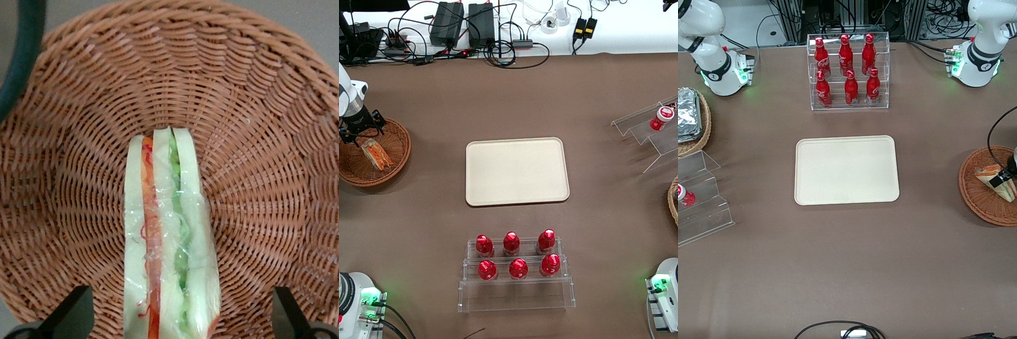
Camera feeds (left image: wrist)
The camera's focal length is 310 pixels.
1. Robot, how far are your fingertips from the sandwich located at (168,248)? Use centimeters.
2.5
